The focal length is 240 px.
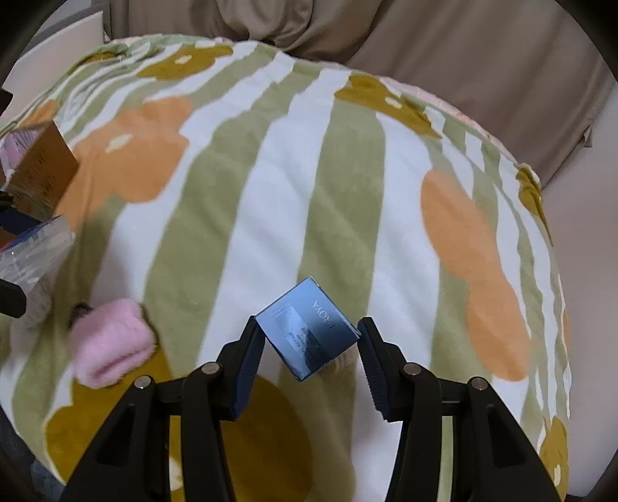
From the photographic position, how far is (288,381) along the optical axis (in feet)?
0.56

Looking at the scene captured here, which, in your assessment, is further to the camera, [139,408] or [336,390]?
[336,390]

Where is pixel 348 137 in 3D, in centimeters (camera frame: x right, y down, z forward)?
(4.5, -14.8, 24.9)

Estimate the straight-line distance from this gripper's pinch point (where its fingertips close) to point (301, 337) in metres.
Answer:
0.03

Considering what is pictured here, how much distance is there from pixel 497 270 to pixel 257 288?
0.26 m

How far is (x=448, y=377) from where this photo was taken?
0.17 meters

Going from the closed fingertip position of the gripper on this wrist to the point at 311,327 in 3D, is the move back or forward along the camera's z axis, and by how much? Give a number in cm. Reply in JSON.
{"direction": "back", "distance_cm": 2.9}

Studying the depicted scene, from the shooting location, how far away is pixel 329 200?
224mm

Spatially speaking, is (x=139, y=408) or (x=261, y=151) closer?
(x=139, y=408)

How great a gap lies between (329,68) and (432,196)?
523 millimetres

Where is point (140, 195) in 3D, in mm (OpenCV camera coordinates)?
(-187, -76, 207)

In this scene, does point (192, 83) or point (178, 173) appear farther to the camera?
point (192, 83)

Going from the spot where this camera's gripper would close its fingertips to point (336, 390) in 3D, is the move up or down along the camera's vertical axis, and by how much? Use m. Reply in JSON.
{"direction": "down", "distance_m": 0.066}

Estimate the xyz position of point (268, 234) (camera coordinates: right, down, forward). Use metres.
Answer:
(-0.038, -0.027, 0.217)

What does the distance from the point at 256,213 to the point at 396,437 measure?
0.784 feet

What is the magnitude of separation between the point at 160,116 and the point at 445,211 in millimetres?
420

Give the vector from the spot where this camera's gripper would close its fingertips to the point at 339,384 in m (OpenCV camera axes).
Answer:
(0.023, 0.061, 0.045)

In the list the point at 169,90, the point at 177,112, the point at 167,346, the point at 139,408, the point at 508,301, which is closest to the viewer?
the point at 139,408

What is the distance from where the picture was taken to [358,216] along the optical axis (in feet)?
0.72

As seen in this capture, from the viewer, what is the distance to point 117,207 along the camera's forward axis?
196 millimetres

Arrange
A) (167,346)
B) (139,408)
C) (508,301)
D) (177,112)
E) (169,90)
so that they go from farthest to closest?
(169,90)
(177,112)
(508,301)
(167,346)
(139,408)

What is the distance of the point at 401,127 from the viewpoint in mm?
301

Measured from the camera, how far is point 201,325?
0.595 ft

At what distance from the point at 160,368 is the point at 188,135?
10.65 inches

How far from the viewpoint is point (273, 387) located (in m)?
0.17

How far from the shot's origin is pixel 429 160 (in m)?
0.26

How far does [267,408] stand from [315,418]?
3.7 centimetres
